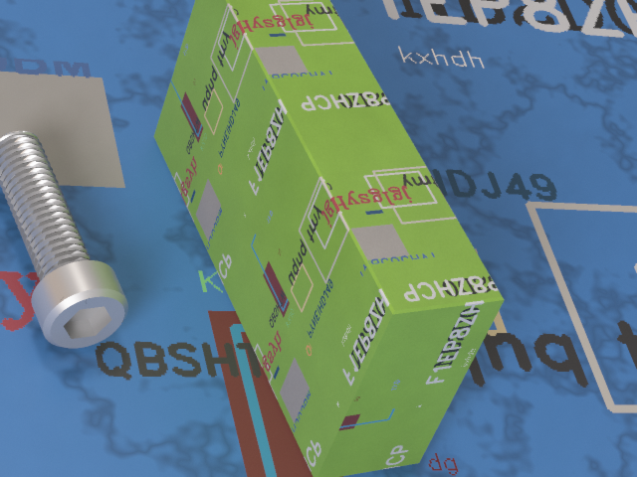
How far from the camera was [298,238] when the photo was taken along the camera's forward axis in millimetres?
646

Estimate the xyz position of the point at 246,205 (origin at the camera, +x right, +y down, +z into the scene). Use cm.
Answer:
(-2.6, -1.2, 68.0)

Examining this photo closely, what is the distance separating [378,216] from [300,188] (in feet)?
0.112

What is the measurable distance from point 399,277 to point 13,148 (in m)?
0.169

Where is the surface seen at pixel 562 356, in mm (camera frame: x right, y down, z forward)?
(95, 46, 731)

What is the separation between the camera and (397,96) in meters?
0.813

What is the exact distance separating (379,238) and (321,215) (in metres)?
0.025

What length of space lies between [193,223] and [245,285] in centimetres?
4.8

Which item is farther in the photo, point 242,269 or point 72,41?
point 72,41

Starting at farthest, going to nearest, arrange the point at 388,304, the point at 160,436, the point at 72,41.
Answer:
the point at 72,41 → the point at 160,436 → the point at 388,304

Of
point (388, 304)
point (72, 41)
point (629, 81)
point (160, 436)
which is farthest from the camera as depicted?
point (629, 81)

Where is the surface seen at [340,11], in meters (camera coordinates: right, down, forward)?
(0.010, -0.102, 0.844)

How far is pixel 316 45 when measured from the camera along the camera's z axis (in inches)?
26.56

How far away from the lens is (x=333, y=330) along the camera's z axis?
628 millimetres

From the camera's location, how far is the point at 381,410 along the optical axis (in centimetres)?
63.4

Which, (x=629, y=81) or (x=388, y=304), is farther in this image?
(x=629, y=81)

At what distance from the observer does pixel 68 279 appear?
2.117 feet

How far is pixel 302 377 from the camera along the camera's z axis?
2.142ft

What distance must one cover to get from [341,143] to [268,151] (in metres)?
0.032

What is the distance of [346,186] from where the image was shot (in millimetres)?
627

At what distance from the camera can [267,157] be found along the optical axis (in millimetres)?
661

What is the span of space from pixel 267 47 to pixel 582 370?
0.180m

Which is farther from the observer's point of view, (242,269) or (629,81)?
(629,81)
